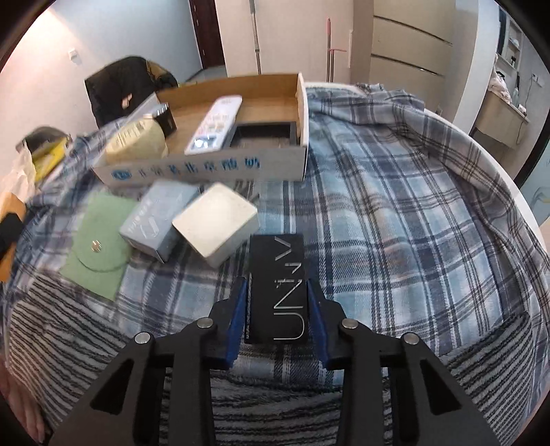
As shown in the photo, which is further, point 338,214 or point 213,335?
point 338,214

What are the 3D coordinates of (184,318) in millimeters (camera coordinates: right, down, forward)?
(-59, 59, 122)

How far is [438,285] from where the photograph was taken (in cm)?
12.0

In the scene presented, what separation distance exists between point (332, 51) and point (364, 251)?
141.4 centimetres

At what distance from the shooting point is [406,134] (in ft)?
0.689

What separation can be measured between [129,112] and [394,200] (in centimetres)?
155.0

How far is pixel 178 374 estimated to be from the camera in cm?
5.0

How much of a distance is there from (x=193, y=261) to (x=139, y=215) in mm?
61

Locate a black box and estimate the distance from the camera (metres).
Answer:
(276,288), 0.113 metres

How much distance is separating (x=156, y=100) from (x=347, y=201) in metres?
0.334

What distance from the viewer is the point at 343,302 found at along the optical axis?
121 millimetres

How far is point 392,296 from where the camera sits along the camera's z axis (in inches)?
4.75

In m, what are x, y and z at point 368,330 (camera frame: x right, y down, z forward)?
(0.038, 0.041, 0.072)

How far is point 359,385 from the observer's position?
47 millimetres

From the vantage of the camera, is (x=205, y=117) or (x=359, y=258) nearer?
(x=359, y=258)

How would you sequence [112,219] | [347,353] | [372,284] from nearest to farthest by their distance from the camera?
[347,353] < [372,284] < [112,219]

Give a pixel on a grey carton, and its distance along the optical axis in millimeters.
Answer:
[158,219], 144 millimeters

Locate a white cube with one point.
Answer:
(216, 223)

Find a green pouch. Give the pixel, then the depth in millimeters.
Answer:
(100, 236), 142 millimeters

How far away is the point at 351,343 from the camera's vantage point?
0.067m

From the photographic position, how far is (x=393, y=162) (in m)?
0.195
